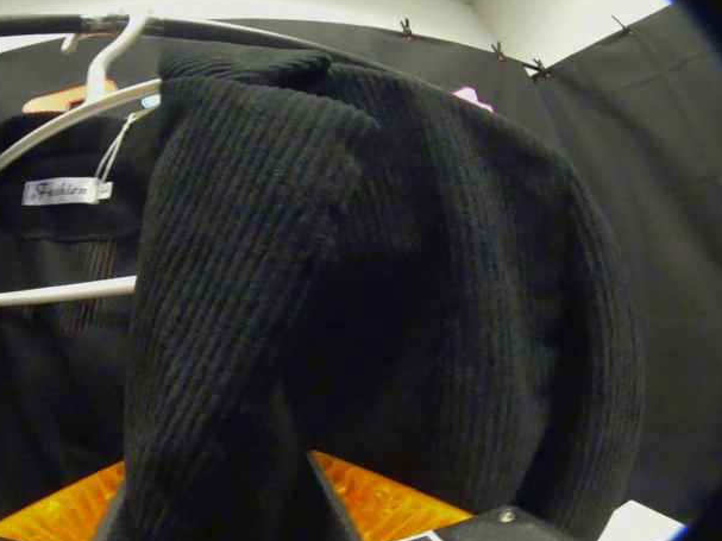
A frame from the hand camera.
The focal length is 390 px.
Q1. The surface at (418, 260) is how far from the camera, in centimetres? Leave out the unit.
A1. 11.4

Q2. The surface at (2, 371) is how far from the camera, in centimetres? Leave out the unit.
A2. 13.1

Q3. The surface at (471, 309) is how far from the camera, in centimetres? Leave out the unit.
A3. 10.9

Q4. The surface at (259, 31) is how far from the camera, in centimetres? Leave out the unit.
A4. 20.8

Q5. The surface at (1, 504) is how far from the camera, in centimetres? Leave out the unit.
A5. 9.4

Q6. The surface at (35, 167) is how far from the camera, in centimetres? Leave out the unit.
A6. 14.6

